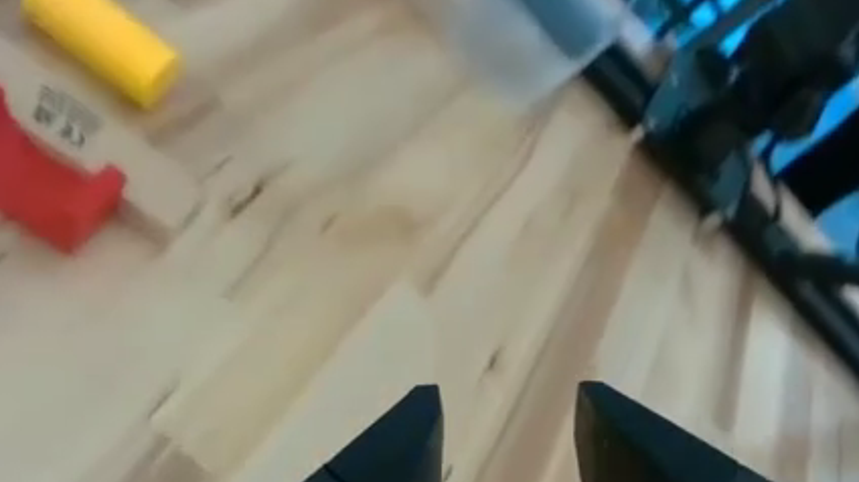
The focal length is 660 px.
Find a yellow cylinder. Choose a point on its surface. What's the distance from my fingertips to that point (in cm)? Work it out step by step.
Where the fingertips would meet: pixel (509, 415), depth: about 11.0 cm
Yellow cylinder: pixel (100, 31), depth: about 28.3 cm
Forward = object depth - fingertip depth = 28.3 - 11.0 = 17.3 cm
Right of the fingertips: about -16.1 cm
Down from the fingertips: about -13.6 cm
Distance = sqrt(forward^2 + right^2 + down^2) = sqrt(17.3^2 + (-16.1)^2 + (-13.6)^2) = 27.3 cm
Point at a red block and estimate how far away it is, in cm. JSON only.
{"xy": [19, 163], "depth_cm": 24.8}
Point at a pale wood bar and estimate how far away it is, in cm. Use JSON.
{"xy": [169, 181], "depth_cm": 28.9}
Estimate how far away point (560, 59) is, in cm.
45.2
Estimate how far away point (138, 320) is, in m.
0.26
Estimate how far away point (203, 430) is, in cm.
26.0
